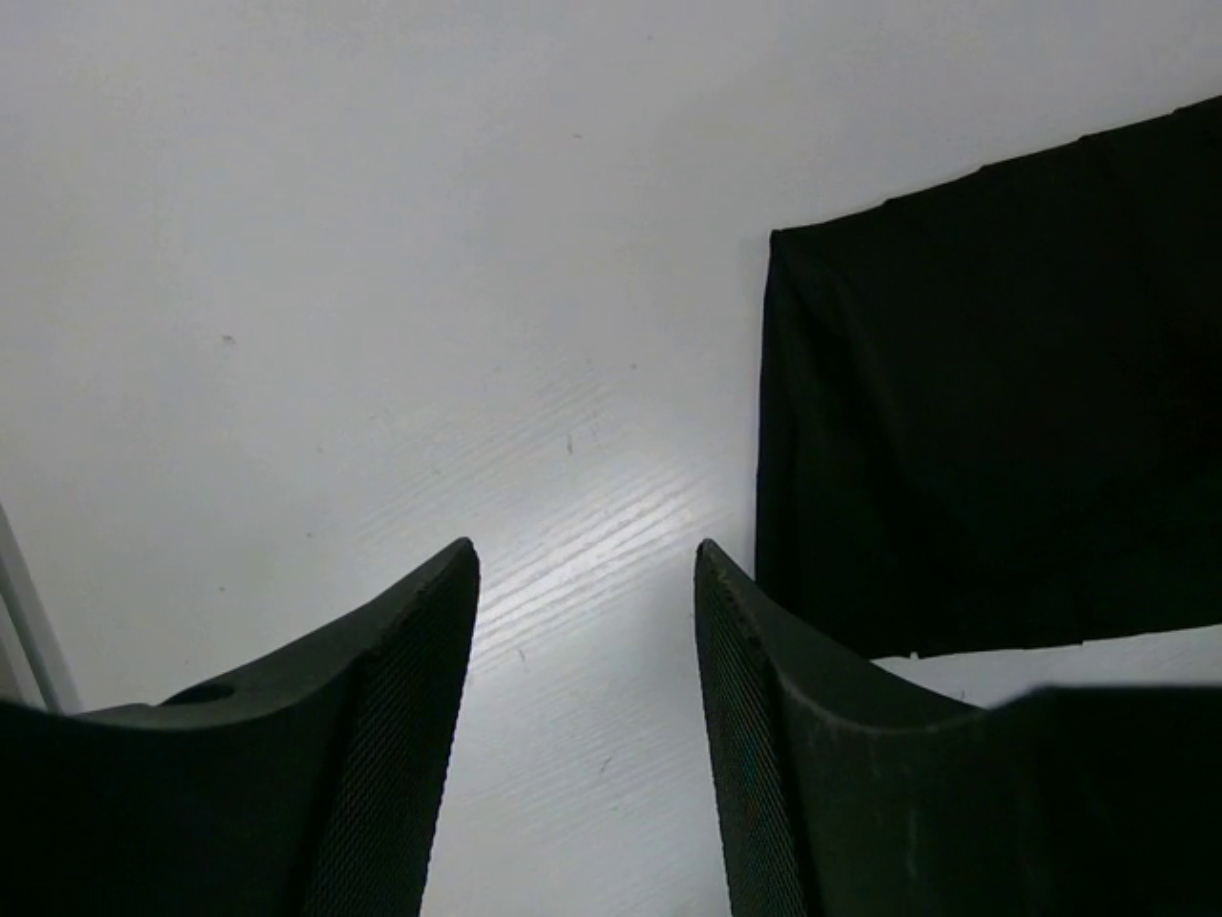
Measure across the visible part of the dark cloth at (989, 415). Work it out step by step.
Actual size ≈ 22.4 cm
Opposite edges: (989, 167), (989, 646)
Apparent size = 646 − 167 = 479 px
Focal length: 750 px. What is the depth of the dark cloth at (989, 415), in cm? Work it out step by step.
Distance from the camera = focal length × actual size / apparent size = 750 × 22.4 / 479 = 35.1 cm
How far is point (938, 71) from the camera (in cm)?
36.8
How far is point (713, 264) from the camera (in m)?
0.370
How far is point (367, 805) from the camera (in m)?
0.083
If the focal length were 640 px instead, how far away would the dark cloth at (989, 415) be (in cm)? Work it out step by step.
Distance from the camera = focal length × actual size / apparent size = 640 × 22.4 / 479 = 29.9 cm
